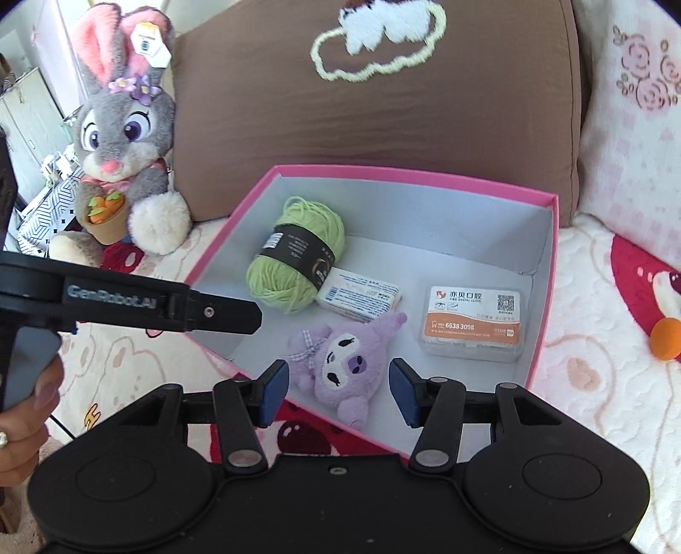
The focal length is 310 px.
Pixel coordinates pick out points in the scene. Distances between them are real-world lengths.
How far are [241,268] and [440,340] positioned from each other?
0.211m

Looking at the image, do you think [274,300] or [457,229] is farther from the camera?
[274,300]

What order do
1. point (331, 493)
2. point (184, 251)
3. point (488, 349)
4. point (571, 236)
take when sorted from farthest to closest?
1. point (184, 251)
2. point (571, 236)
3. point (488, 349)
4. point (331, 493)

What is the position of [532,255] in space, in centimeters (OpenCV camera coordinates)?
(17.6, -3.6, 24.6)

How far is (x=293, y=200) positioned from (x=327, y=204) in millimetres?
38

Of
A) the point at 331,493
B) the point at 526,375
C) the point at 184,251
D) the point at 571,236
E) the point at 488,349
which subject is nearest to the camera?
the point at 331,493

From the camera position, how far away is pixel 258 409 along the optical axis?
9.2cm

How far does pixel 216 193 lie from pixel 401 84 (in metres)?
0.329

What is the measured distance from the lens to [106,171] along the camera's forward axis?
389mm

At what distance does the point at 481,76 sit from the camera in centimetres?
20.2

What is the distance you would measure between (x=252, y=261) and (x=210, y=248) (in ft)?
0.147

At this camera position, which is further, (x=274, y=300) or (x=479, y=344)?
(x=274, y=300)

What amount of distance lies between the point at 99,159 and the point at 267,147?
29.8cm

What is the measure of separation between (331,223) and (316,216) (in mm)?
18

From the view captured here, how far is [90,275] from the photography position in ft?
0.259

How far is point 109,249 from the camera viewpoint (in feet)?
1.839

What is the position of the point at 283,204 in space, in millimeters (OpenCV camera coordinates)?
(-61, -103, 347)

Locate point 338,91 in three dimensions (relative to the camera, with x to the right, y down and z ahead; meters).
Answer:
(0.001, -0.210, 0.278)

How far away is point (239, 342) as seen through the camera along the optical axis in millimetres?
348

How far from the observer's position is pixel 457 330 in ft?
0.793

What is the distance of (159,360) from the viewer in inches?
14.84

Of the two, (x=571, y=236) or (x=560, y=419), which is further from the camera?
(x=571, y=236)

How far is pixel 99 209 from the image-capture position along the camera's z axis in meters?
0.409
